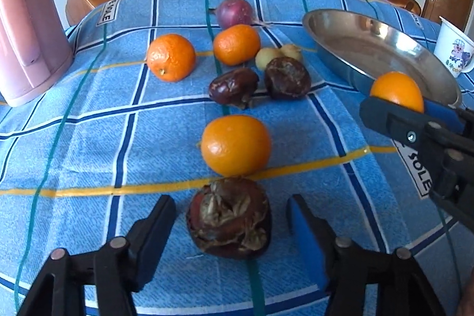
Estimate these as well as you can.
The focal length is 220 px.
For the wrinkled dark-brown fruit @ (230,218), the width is 1.6 inches.
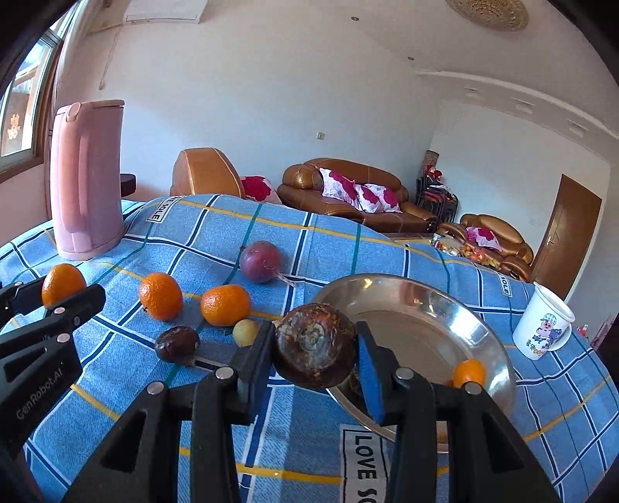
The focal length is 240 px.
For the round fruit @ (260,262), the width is 2.1 inches.
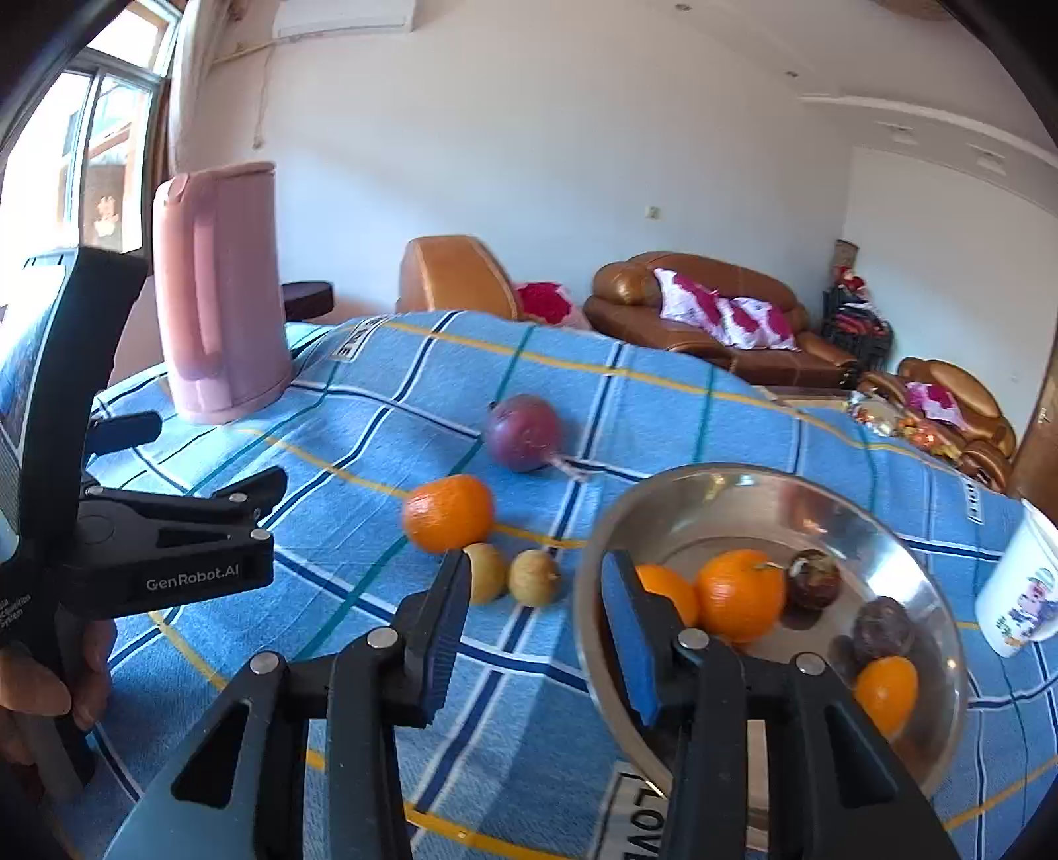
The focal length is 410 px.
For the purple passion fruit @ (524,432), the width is 2.0 inches.
